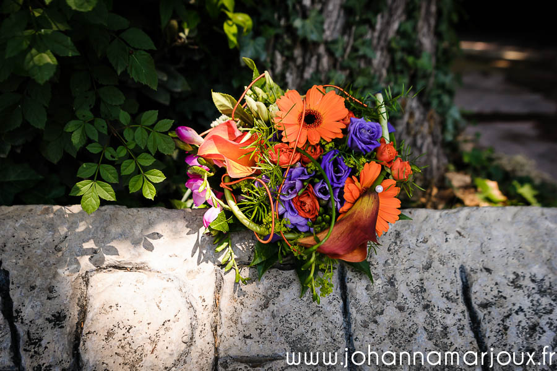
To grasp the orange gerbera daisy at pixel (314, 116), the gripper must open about 0.083 metres.
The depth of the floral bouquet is 0.531 metres.
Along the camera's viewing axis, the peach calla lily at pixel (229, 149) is 0.545 metres out.
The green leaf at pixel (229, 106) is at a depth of 0.573 metres.
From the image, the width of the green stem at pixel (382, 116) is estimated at 0.009 metres.
